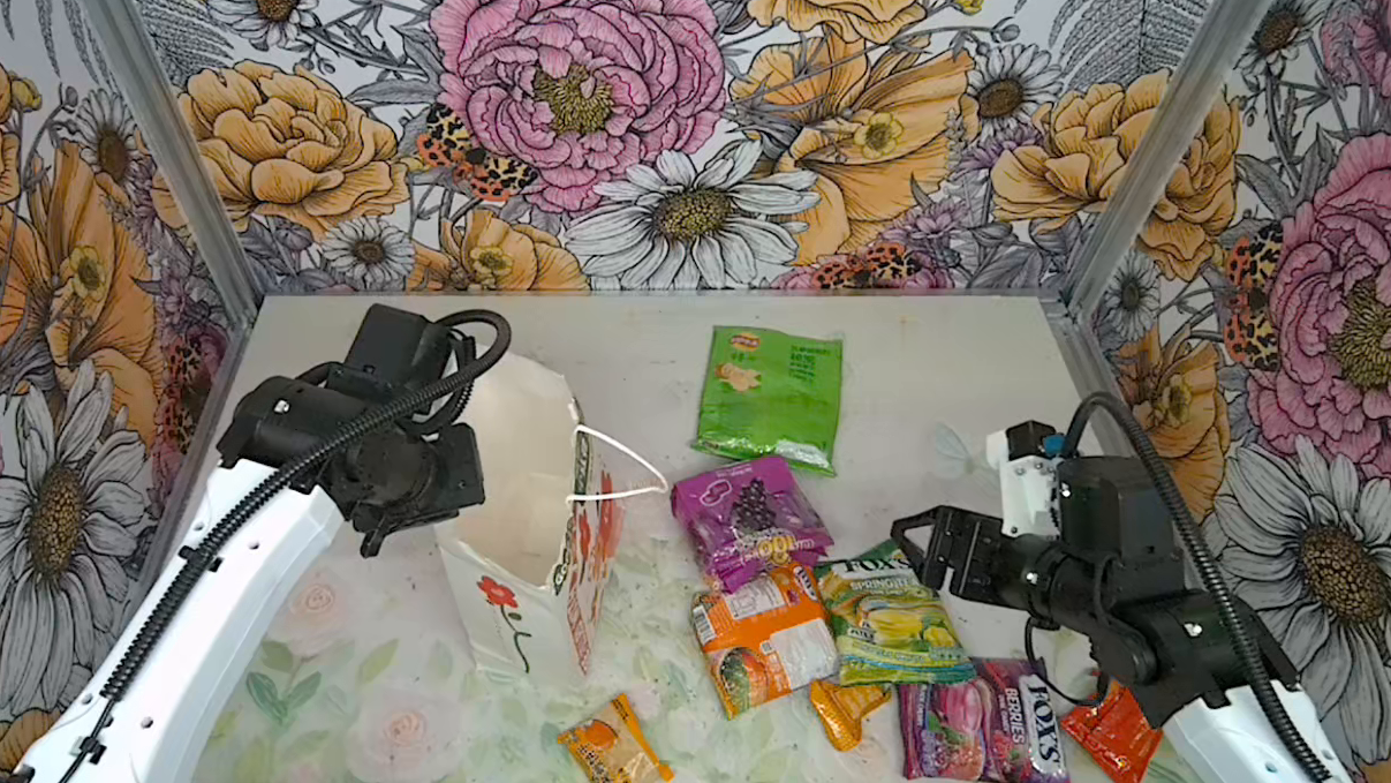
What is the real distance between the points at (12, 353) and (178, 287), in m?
0.30
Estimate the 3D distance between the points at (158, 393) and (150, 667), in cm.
71.0
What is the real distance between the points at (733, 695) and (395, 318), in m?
0.52
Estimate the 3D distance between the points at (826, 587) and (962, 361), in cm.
41.9
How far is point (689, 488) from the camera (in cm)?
95.6
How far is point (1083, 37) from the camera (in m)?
0.99
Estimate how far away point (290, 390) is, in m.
0.51
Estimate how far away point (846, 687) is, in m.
0.86
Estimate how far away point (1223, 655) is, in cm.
50.7
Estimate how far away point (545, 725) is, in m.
0.86
